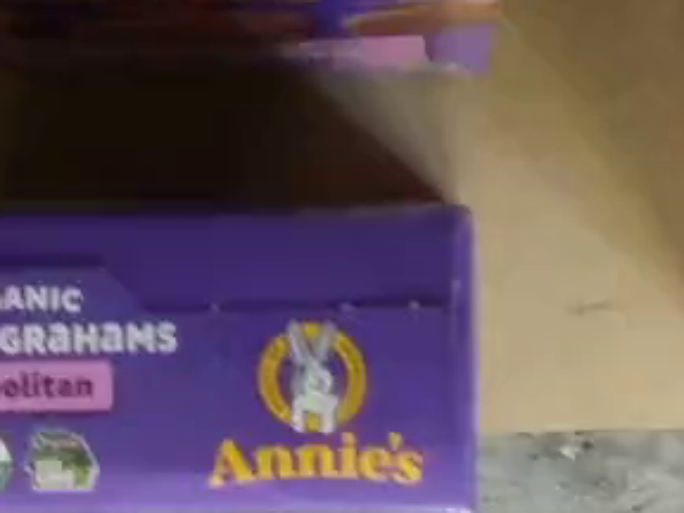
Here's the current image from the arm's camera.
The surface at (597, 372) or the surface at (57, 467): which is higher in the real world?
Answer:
the surface at (57, 467)
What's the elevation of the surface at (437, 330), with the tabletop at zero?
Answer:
about 20.1 cm
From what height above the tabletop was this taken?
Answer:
about 40.9 cm
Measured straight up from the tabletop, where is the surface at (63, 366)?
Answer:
about 20.2 cm
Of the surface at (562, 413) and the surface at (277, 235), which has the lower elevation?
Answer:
the surface at (562, 413)
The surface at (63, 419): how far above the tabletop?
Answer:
about 20.1 cm
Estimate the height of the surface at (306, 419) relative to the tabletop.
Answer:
about 20.1 cm
